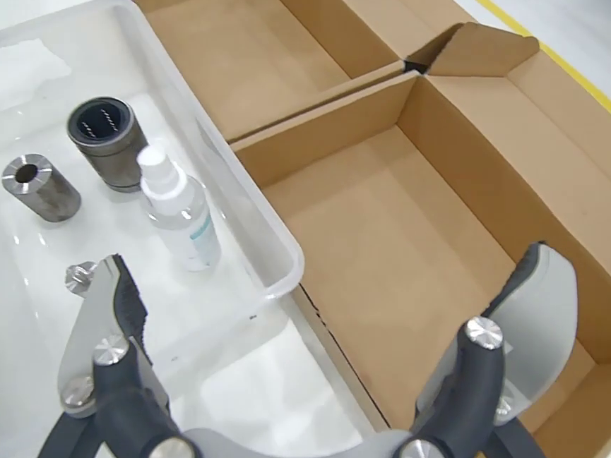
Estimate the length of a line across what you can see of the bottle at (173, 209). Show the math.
Actual size ≈ 3.6 cm
Edge pixels: (148, 217), (206, 200)
Size in pixels = √((206 − 148)² + (217 − 200)²) = 60 px
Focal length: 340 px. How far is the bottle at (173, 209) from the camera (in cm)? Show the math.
Distance = focal length × actual size ÷ size in pixels = 340 × 3.6 ÷ 60 = 20.4 cm
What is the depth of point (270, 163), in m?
0.307
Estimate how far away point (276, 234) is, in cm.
20.8
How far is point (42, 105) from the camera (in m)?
0.316
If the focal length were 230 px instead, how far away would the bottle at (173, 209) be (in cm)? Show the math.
Distance = focal length × actual size ÷ size in pixels = 230 × 3.6 ÷ 60 = 13.8 cm
